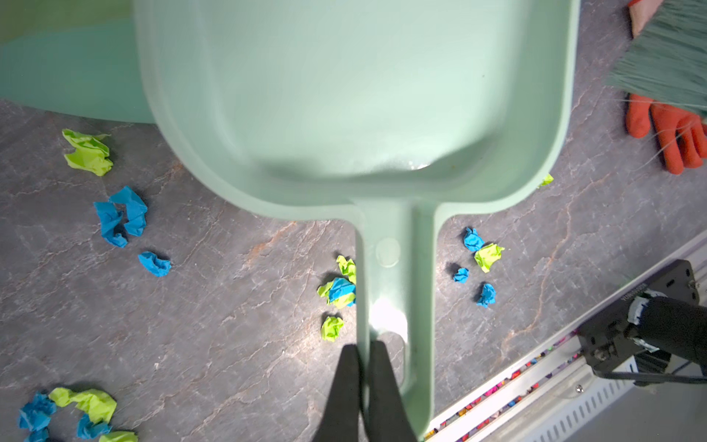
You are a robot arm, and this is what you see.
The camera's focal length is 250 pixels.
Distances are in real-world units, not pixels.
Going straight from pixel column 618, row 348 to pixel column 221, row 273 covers 494 millimeters.
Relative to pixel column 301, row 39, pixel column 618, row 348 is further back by 232 millimeters.
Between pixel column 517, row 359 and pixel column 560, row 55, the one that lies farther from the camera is pixel column 517, row 359.
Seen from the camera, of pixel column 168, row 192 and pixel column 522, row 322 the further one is pixel column 522, row 322.
